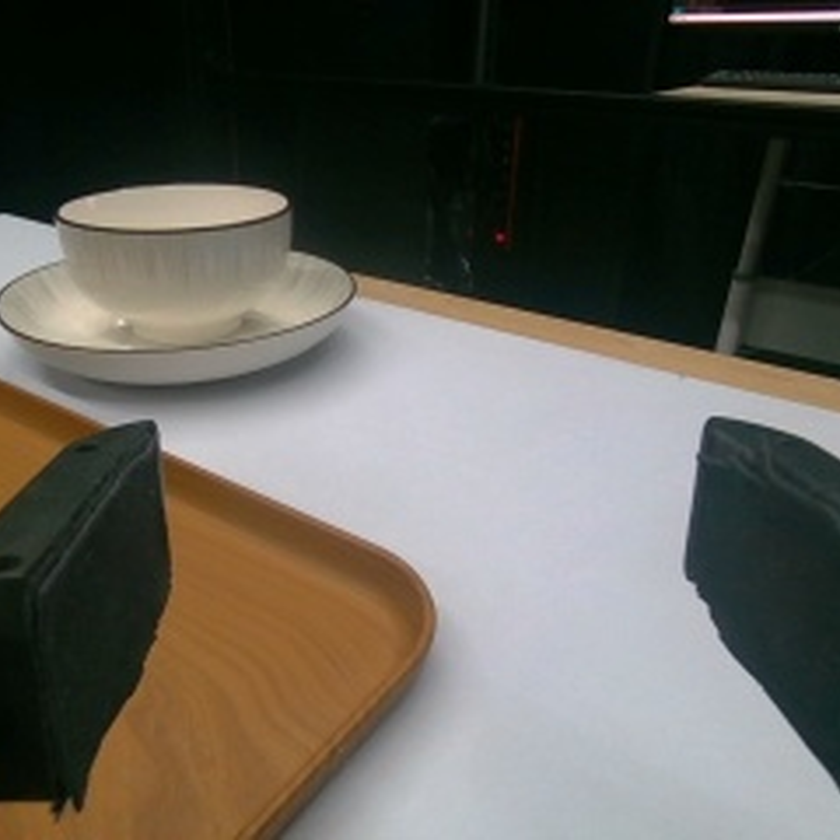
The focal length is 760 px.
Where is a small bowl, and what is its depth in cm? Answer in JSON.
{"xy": [176, 250], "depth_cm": 33.4}
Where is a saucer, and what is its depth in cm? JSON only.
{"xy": [264, 341], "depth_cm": 33.3}
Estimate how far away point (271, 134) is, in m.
1.621
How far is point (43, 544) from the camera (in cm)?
6.7
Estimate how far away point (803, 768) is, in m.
0.176
